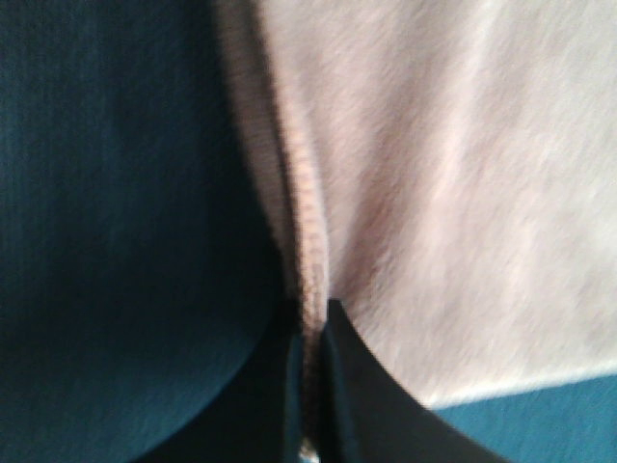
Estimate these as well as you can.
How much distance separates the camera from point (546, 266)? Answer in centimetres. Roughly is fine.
15 centimetres
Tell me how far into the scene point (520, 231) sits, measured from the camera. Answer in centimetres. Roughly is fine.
15 centimetres
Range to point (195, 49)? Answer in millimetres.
100 millimetres
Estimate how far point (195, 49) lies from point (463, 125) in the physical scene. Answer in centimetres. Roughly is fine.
8 centimetres
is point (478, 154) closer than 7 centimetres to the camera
No
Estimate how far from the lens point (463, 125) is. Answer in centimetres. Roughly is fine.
13 centimetres
